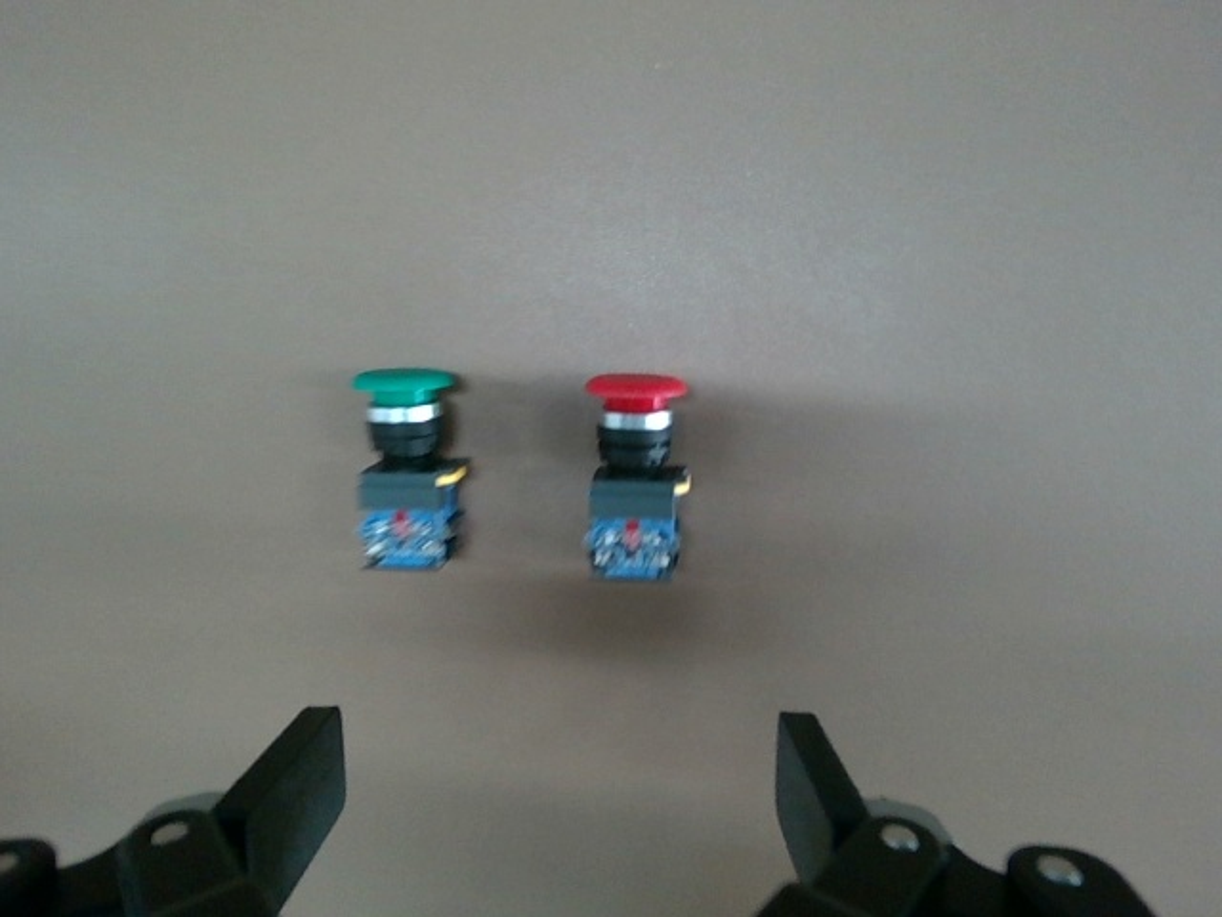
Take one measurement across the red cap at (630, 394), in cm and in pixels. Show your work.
True size ≈ 3.5 cm
Opposite edges: (592, 394), (684, 394)
Size in the image = 684 - 592 = 92 px
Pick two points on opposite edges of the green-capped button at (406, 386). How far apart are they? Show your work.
True size ≈ 3.6 cm
Opposite edges: (354, 386), (451, 386)
Size in the image = 451 - 354 = 97 px
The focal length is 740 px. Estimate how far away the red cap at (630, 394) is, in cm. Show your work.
Depth = focal length * true size / size in the image = 740 * 3.5 / 92 = 28.2 cm
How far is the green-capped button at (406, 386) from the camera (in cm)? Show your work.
Depth = focal length * true size / size in the image = 740 * 3.6 / 97 = 27.5 cm
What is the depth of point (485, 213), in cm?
29.7
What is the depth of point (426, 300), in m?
0.30
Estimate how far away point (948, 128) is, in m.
0.28
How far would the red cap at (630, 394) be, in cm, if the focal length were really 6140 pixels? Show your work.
Depth = focal length * true size / size in the image = 6140 * 3.5 / 92 = 233.6 cm
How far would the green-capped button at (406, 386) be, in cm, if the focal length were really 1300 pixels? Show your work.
Depth = focal length * true size / size in the image = 1300 * 3.6 / 97 = 48.2 cm
